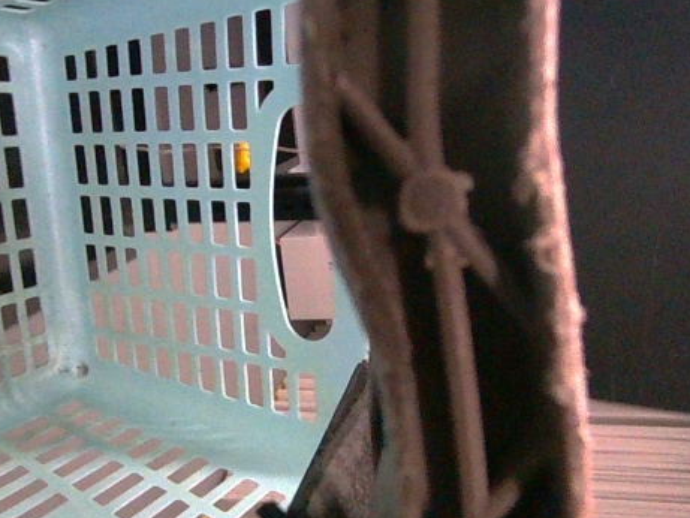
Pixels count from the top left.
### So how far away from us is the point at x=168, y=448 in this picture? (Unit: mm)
306 millimetres

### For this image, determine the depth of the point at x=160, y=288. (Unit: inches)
12.7 inches

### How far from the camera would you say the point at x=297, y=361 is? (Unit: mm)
293 millimetres

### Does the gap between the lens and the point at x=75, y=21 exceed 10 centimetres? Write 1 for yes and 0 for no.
1

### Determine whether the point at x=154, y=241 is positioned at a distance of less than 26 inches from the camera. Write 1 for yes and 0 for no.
1

